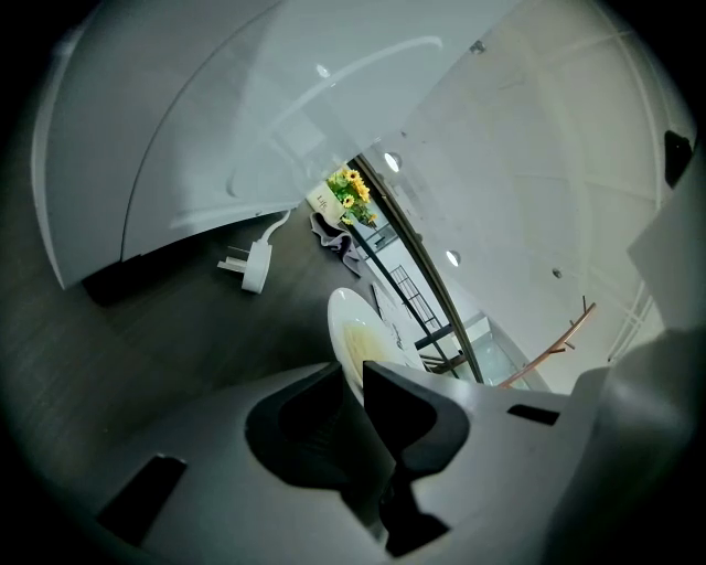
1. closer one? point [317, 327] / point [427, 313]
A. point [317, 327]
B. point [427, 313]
A.
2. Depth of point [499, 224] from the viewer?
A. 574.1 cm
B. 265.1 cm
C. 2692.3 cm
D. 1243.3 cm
B.
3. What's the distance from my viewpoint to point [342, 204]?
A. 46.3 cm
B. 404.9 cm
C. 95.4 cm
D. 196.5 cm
A.
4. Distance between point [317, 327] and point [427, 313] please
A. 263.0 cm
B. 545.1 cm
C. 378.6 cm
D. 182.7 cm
B.
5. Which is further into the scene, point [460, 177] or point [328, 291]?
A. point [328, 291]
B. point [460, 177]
B.
